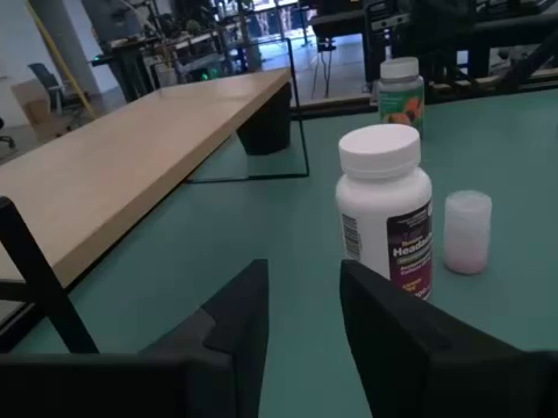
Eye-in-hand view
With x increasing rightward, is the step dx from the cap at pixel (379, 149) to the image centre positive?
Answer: no
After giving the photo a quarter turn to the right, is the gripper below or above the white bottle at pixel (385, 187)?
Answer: above
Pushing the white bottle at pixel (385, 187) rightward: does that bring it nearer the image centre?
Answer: no
